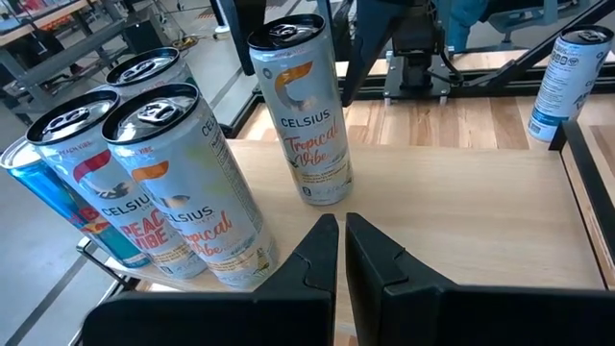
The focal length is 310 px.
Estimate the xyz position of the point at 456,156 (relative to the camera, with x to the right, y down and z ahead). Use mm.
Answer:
(145, -19, 305)

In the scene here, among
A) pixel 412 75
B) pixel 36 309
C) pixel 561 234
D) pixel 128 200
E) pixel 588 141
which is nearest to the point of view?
pixel 128 200

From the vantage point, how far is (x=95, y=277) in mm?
1584

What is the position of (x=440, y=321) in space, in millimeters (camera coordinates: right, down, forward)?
(17, 19, 40)

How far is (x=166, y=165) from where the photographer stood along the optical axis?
0.512 ft

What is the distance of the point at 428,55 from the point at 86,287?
182.8 centimetres

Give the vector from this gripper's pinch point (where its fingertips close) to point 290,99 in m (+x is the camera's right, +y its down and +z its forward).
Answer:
(-0.023, -0.070, 0.098)

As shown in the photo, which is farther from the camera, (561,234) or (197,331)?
(561,234)

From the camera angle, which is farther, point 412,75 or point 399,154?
point 412,75

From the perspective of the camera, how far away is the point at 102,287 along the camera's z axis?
5.008 feet

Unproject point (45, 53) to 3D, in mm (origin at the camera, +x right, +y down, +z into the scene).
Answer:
(-2398, -1111, 2802)

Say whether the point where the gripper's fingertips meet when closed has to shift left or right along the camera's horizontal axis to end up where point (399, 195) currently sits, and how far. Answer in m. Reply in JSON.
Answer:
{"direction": "right", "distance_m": 0.073}

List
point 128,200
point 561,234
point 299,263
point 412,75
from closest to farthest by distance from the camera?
point 299,263 < point 128,200 < point 561,234 < point 412,75

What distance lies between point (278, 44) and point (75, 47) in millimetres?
3683

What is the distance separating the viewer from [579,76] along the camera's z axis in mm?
401

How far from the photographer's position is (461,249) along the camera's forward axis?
0.237 metres

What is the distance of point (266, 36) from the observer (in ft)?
0.670

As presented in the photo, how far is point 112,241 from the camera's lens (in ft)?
0.833

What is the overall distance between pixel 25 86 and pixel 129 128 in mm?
3481

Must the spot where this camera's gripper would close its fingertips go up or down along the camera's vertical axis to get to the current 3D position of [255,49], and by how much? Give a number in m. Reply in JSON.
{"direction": "up", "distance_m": 0.099}

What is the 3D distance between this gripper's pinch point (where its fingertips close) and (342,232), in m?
0.160

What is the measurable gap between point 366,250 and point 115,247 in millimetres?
258

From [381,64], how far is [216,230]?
2.222 ft

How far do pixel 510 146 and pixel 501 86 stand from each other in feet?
0.493

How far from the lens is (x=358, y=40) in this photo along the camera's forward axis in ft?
0.626

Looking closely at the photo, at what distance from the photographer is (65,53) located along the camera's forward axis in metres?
2.848

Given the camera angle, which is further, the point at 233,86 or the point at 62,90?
the point at 62,90
